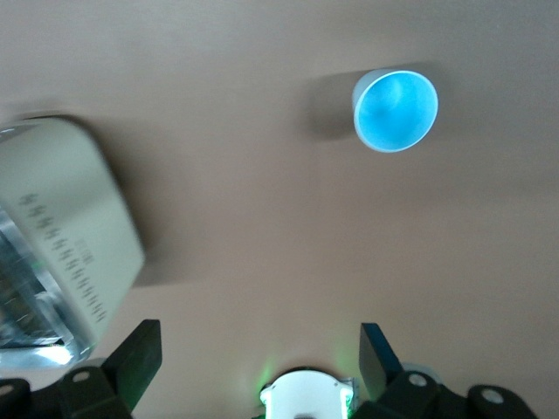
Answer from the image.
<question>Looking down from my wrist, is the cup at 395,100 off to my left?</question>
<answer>nope</answer>
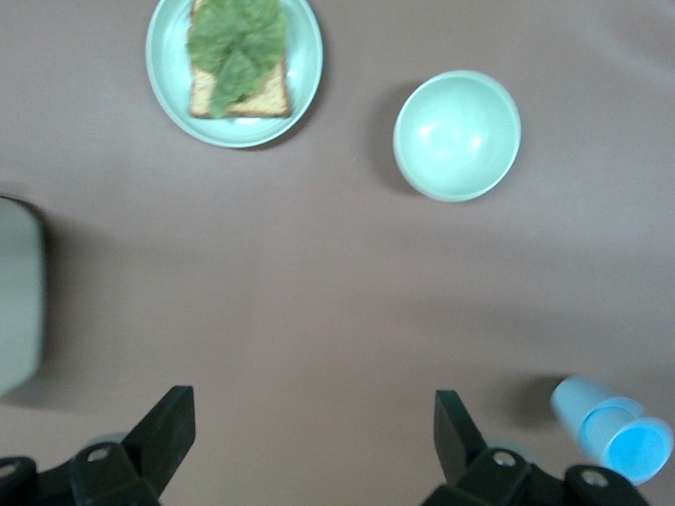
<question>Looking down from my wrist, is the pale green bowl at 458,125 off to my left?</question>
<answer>nope</answer>
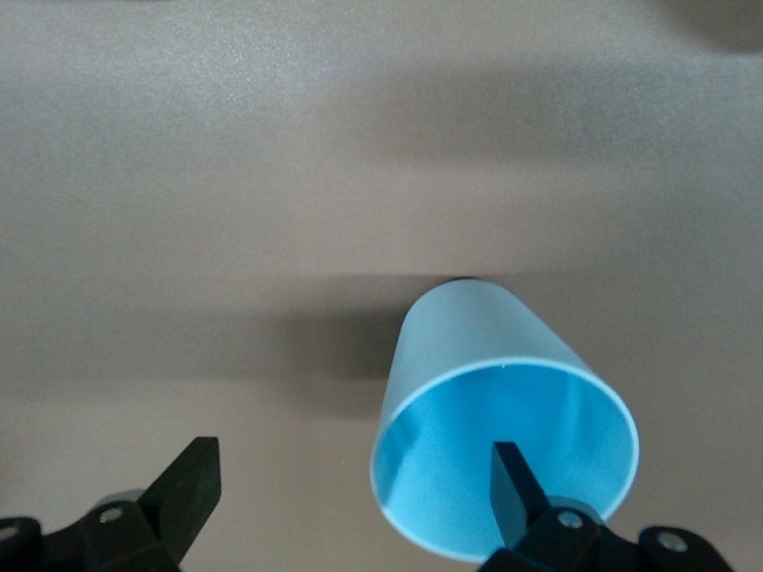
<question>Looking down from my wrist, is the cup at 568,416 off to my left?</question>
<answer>nope</answer>
